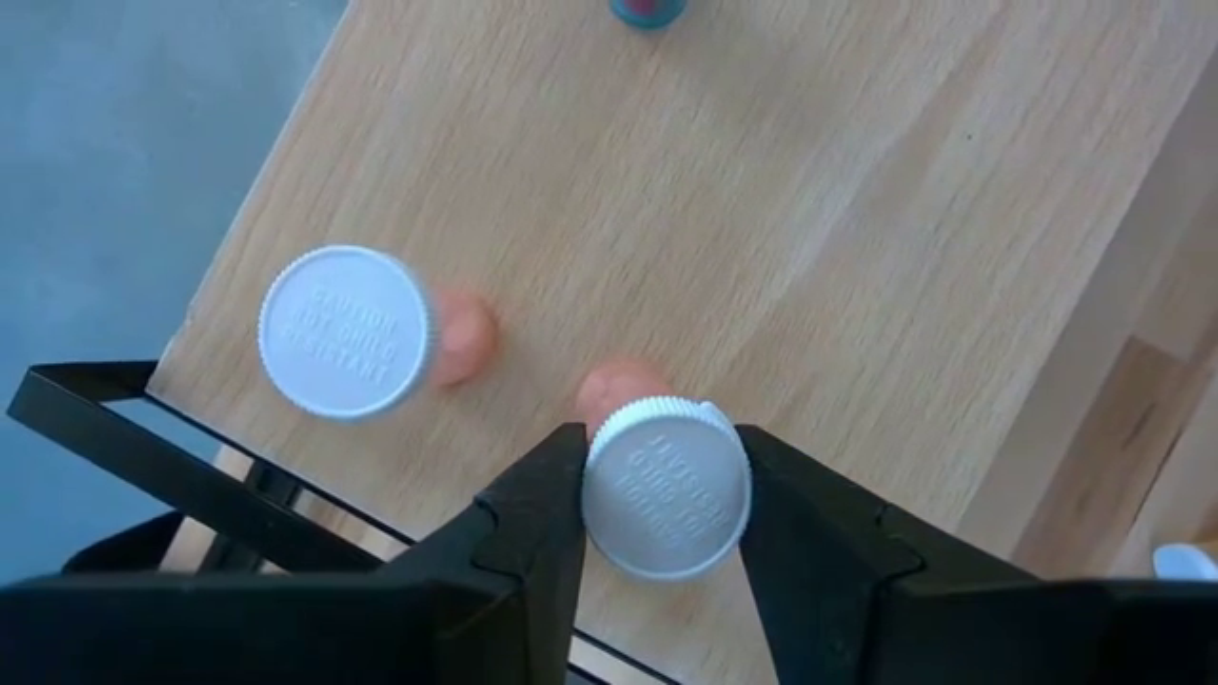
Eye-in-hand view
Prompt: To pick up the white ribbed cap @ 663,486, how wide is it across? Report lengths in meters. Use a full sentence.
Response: The estimated width of the white ribbed cap @ 663,486 is 0.025 m.

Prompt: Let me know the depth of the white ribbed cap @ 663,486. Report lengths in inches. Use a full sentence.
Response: Looking through the camera, the white ribbed cap @ 663,486 is about 3.4 in away.

